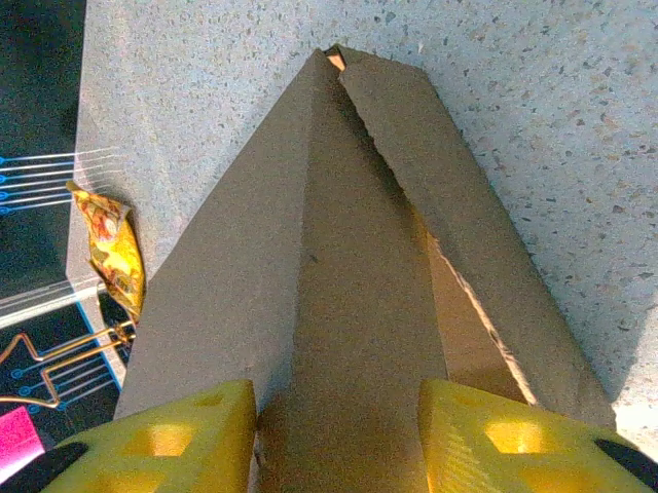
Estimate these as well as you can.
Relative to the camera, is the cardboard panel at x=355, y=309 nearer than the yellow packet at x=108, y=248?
yes
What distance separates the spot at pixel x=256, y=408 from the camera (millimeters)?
94
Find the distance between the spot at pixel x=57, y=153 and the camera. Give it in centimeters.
51.7
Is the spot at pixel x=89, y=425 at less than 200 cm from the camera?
yes
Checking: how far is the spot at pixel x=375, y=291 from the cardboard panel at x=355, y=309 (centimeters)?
1.1
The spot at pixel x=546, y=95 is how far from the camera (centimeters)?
14.2
